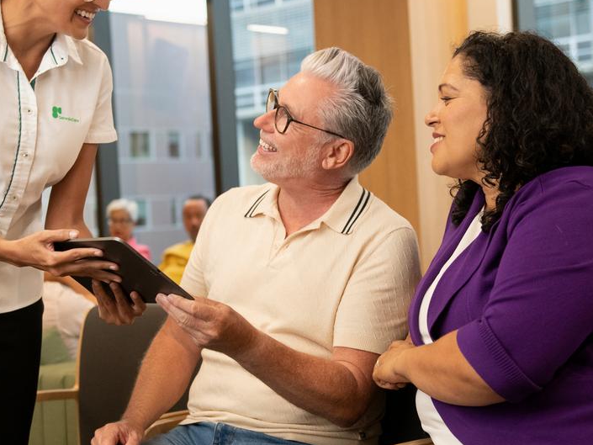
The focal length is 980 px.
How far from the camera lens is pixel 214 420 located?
199 centimetres

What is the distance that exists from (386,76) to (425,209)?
32.6 inches

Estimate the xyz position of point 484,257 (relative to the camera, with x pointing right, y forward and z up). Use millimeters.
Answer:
(314, 1629, -59)

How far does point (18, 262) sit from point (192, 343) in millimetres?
449

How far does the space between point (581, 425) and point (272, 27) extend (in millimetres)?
6353

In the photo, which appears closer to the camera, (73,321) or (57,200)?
(57,200)

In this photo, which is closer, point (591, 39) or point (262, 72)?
point (591, 39)

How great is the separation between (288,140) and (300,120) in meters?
0.05

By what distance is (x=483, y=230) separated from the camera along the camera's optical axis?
1692mm

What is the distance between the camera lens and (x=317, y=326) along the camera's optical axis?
195 cm

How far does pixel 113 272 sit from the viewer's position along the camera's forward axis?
1762 mm

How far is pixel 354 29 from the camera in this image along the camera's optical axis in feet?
19.7

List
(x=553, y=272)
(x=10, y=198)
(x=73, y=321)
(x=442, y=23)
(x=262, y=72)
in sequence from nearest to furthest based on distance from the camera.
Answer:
1. (x=553, y=272)
2. (x=10, y=198)
3. (x=73, y=321)
4. (x=442, y=23)
5. (x=262, y=72)

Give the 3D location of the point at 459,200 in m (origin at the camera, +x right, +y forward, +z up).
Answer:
(0.31, 1.88, 0.04)

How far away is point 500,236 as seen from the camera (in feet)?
5.30

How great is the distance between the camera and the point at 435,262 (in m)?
1.81

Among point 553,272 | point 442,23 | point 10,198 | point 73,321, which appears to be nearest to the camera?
point 553,272

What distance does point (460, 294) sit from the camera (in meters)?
1.67

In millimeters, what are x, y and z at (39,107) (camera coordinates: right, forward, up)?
(-539, 2058, 241)

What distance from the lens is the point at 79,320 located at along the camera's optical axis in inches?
153

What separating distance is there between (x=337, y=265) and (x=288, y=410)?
0.30 meters

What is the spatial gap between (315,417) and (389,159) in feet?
13.3

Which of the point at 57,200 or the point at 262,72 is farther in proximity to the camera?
the point at 262,72
